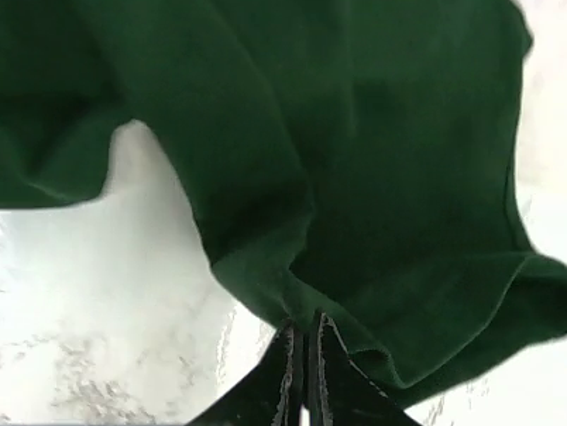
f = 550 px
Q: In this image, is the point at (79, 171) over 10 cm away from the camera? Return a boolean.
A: True
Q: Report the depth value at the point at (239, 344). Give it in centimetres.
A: Depth: 23.9 cm.
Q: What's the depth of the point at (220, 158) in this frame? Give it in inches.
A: I'd say 8.5 in.
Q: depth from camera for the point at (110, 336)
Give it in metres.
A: That's 0.221 m.
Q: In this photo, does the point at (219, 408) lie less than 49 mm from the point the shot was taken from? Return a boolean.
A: False
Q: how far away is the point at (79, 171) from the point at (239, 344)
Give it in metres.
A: It's about 0.097 m.
